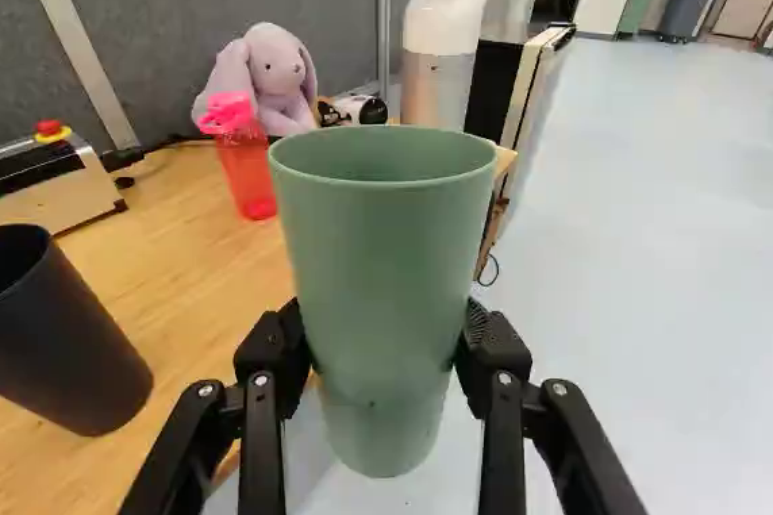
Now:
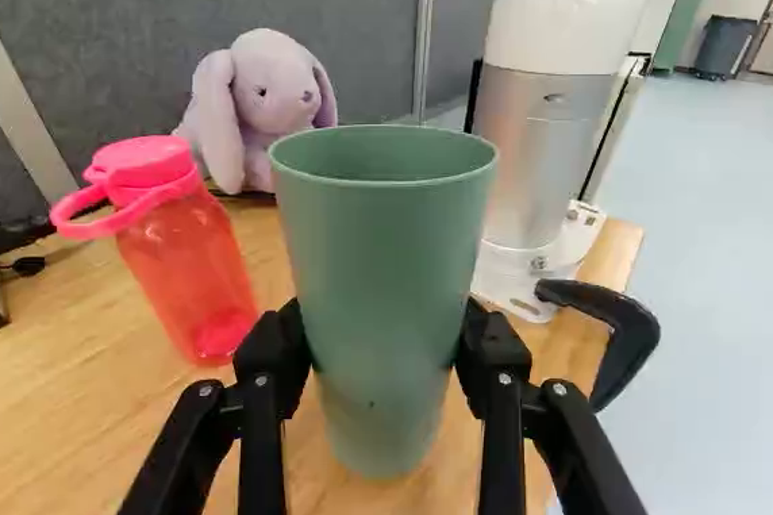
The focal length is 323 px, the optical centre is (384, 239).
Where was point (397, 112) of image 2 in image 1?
[366, 79]
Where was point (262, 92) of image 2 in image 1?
[268, 67]
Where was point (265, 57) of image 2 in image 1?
[269, 44]
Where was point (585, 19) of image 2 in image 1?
[447, 25]
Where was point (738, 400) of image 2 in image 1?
[637, 302]
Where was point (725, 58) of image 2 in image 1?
[686, 21]
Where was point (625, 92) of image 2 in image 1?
[541, 60]
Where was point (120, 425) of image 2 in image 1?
[217, 242]
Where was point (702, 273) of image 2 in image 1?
[627, 213]
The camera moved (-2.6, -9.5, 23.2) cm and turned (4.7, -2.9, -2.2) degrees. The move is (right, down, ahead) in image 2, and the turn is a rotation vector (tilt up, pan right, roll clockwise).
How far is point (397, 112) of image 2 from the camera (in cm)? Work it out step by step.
Same point in image 1: (366, 79)
Lens distortion: small
Without the rotation = (366, 79) rotated by (-4.7, 2.9, 2.2) degrees = (388, 111)
Shift in x = 388 - 397 = -9 px, too small to triangulate
Depth by eye ≈ 93.1 cm
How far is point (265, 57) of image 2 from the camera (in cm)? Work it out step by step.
Same point in image 1: (269, 44)
Lens distortion: small
Without the rotation = (269, 44) rotated by (-4.7, 2.9, 2.2) degrees = (298, 78)
Shift in x = 298 - 265 = 33 px
Pixels from centre = 298 - 384 = -86 px
Depth = (focal length * move right - pixels from centre * move ahead) / shift = (323 * (-2.6) - (-86) * 23.2) / 33 = (-839.8 - (-1995.2)) / 33 = 1155.4 / 33 = 35.0 cm
